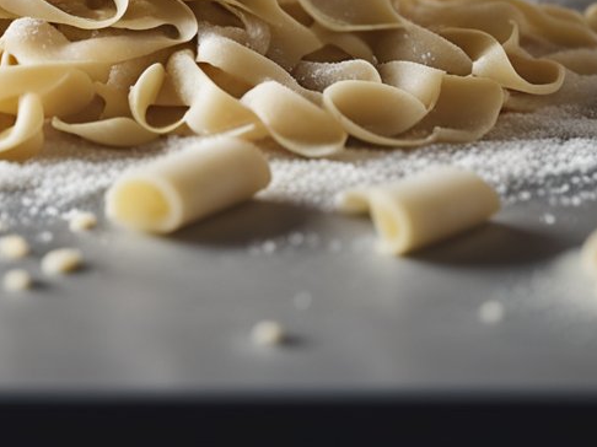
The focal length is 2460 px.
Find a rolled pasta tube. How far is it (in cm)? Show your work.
Location: (188, 186)
Endpoints: (106, 211), (268, 161)
Span in pixels = √((268 − 106)² + (211 − 161)²) = 170 px
Real span ≈ 5.9 cm
Distance = focal length × real span / span in pixels = 2460 × 5.9 / 170 = 85.4 cm
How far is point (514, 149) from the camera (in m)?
0.921
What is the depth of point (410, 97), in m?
0.929
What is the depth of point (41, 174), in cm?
90.0
